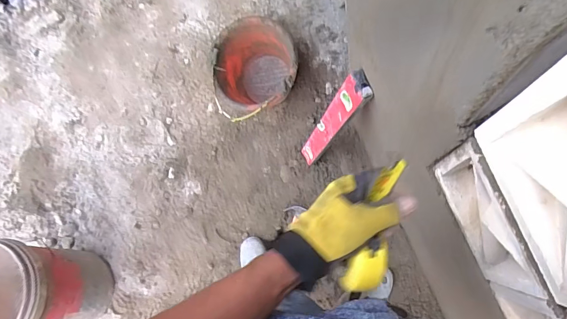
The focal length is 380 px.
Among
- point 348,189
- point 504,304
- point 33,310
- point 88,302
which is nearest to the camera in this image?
point 348,189

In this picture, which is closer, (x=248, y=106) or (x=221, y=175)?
(x=248, y=106)

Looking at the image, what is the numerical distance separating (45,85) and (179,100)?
0.553 m

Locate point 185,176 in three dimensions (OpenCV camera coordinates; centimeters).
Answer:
(-34.8, 6.9, 144.1)

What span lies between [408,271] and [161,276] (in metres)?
0.883

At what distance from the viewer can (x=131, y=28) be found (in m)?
1.631

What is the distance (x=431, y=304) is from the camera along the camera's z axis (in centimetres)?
114.6

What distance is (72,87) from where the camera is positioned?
1.622m

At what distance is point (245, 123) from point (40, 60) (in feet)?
2.911

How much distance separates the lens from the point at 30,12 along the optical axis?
1.724 m

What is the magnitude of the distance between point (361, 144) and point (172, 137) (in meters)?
0.705

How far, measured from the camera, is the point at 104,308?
1.426 m

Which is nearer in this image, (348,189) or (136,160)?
(348,189)

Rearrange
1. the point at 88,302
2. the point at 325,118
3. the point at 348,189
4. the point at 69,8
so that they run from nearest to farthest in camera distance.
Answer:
the point at 348,189
the point at 325,118
the point at 88,302
the point at 69,8

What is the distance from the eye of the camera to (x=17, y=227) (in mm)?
1556

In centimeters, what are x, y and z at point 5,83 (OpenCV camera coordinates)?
(-107.6, -28.7, 167.5)

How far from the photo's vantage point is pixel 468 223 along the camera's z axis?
21.93 inches

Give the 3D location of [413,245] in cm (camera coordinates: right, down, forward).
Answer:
(42.3, 27.8, 116.1)

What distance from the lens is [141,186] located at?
147.6cm

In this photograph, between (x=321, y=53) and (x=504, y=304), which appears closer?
(x=504, y=304)

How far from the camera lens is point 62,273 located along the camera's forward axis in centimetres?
122.9

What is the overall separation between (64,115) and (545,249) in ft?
5.509

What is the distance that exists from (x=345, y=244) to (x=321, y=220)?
0.033m
